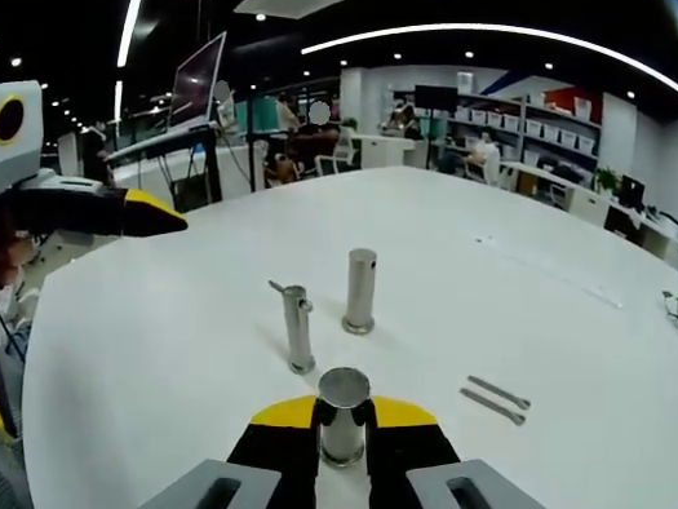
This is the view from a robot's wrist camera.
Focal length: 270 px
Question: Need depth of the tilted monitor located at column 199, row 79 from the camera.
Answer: Approximately 52.6 cm.

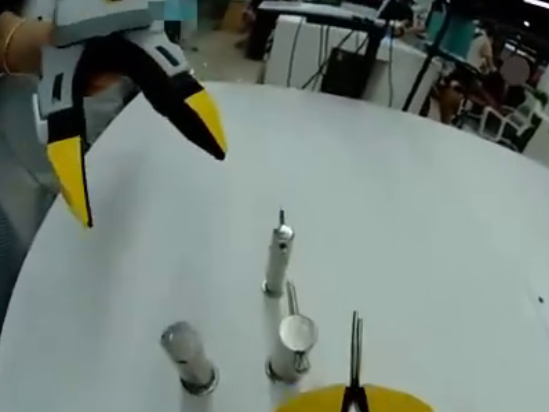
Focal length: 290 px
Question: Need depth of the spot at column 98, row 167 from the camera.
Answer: Approximately 31.2 cm.

